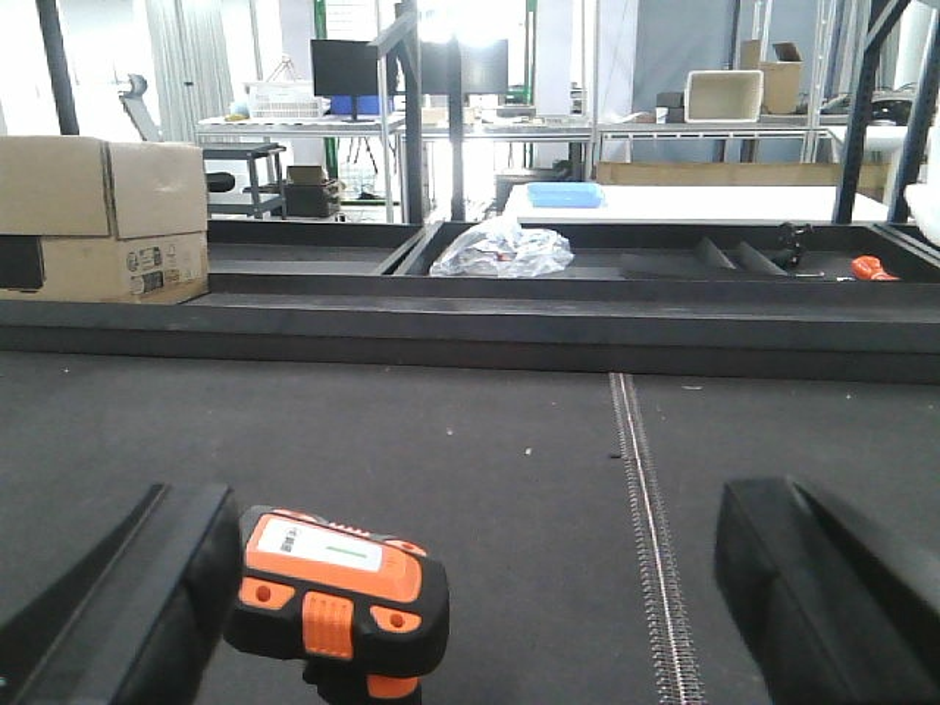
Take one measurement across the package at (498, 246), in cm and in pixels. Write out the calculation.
Real size: about 29.0 cm
Endpoints: (448, 246), (569, 246)
Apparent size = 569 - 448 = 121 px
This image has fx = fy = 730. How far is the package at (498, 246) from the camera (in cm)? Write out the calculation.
Distance from the camera = focal length * real size / apparent size = 730 * 29.0 / 121 = 175.0 cm
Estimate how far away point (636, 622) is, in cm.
53.1
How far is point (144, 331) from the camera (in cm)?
100.4
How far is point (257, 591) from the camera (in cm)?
31.4
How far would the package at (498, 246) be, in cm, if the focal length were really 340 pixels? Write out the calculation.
Distance from the camera = focal length * real size / apparent size = 340 * 29.0 / 121 = 81.5 cm
